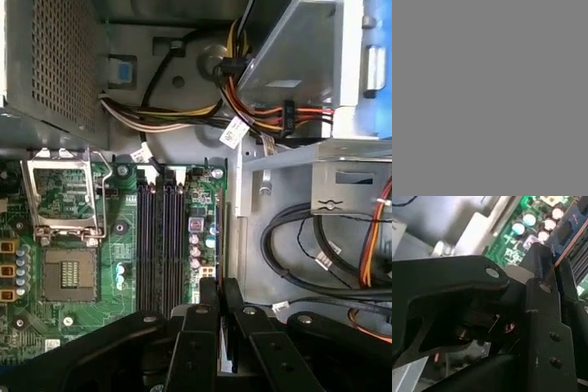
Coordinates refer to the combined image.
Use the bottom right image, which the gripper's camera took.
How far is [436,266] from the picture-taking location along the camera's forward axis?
99 mm

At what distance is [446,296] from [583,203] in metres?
0.096

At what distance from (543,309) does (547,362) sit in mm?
27

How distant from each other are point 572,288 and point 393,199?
6.71 inches

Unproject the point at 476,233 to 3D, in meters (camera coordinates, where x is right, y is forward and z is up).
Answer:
(-0.009, 0.254, 0.043)

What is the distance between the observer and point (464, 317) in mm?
109

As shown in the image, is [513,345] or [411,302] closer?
[411,302]

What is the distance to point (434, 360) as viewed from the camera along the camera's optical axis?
0.256m

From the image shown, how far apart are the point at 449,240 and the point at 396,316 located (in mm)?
197

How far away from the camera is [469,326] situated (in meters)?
0.112

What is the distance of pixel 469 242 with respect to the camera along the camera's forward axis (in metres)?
0.258

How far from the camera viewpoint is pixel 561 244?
16.0 cm

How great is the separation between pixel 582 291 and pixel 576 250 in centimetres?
3.8

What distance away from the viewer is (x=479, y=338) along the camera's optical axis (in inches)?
4.53

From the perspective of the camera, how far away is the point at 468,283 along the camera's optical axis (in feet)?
0.323

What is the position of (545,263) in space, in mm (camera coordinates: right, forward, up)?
(23, 144, 13)

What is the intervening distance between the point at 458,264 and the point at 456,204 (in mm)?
160

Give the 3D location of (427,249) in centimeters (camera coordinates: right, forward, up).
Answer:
(-4.4, 25.7, 3.2)

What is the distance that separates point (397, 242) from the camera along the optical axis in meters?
0.212
